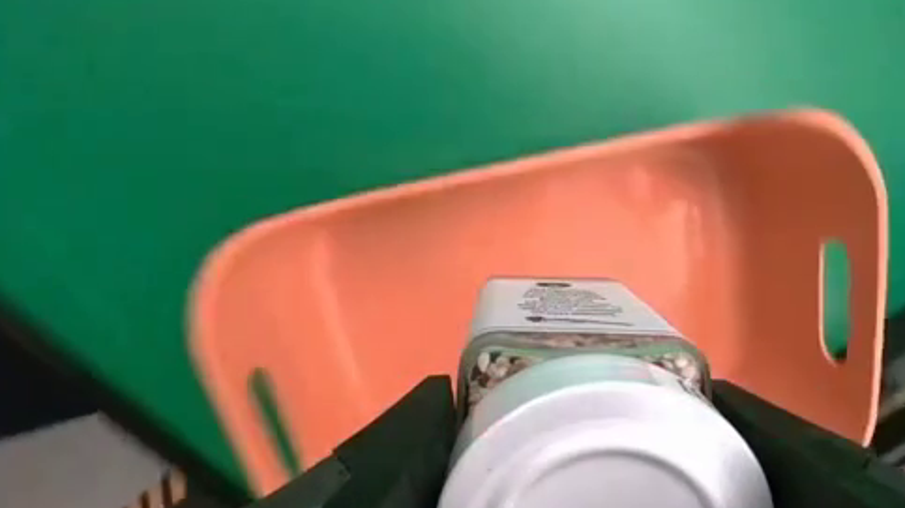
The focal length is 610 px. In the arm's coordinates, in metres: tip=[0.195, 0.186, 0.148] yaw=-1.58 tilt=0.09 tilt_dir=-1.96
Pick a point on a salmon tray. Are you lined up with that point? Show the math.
Salmon tray: at (555, 240)
Going straight down, the gripper lands at: (585, 403)
Error right in the image ≈ 0.013 m, after correcting for the viewing angle (in raw pixels, the point is left of the landing spot)
Error up in the image ≈ -0.014 m, after correcting for the viewing angle (in raw pixels, the point is above the landing spot)
Image right, in the arm's axes = (cos(yaw), sin(yaw)) = (cos(-1.58), sin(-1.58)) = (-0.009, -1.000)
Image up, in the arm's axes = (-sin(yaw), cos(yaw)) = (1.000, -0.009)
Move = error right × image right + error up × image up = 0.013 × (-0.009, -1.000) + (-0.014) × (1.000, -0.009) = (-0.014, -0.013) m
Target = tip + move = (0.195, 0.186) + (-0.014, -0.013) = (0.181, 0.173) m
Length of the move = √((-0.014)² + (-0.013)²) = 0.019 m
Lined up (within 0.02 m)? 0.019 < 0.02, so yes
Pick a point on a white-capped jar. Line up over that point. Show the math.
White-capped jar: at (602, 503)
Going straight down, the gripper lands at: (585, 403)
Error right in the image ≈ -0.004 m
Error up in the image ≈ 0.008 m, after correcting for the viewing angle (in raw pixels, the point is below the landing spot)
Image right, in the arm's axes = (cos(yaw), sin(yaw)) = (cos(-1.58), sin(-1.58)) = (-0.009, -1.000)
Image up, in the arm's axes = (-sin(yaw), cos(yaw)) = (1.000, -0.009)
Move = error right × image right + error up × image up = -0.004 × (-0.009, -1.000) + 0.008 × (1.000, -0.009) = (0.008, 0.004) m
Target = tip + move = (0.195, 0.186) + (0.008, 0.004) = (0.203, 0.190) m
Length of the move = √(0.008² + 0.004²) = 0.009 m
Lined up to begin with (within 0.02 m)? 0.009 < 0.02, so yes
